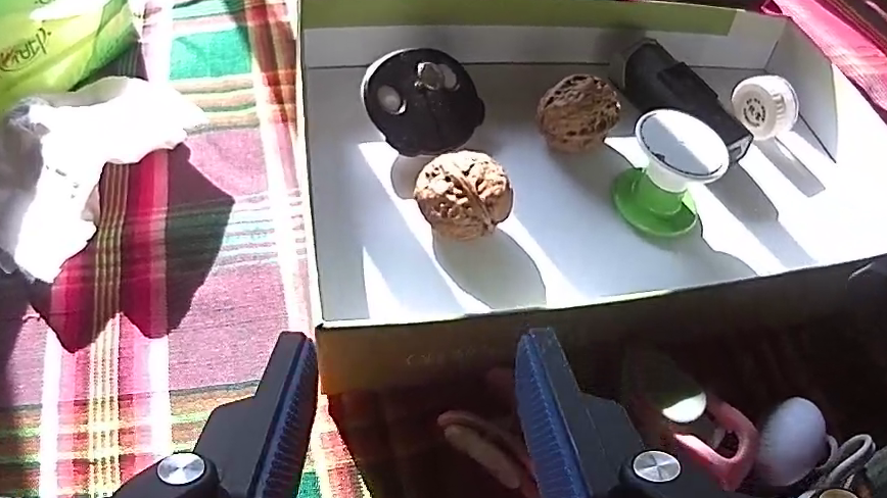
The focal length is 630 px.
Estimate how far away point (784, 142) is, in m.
0.254
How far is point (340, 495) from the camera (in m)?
0.143
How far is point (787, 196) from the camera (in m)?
0.230
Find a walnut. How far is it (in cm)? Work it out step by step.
Location: (463, 190)
Opposite edges: (422, 214), (505, 173)
Apparent size = √((505 − 422)² + (214 − 173)²) = 93 px
True size ≈ 2.8 cm
Depth = focal length × true size ÷ apparent size = 630 × 2.8 ÷ 93 = 19.0 cm
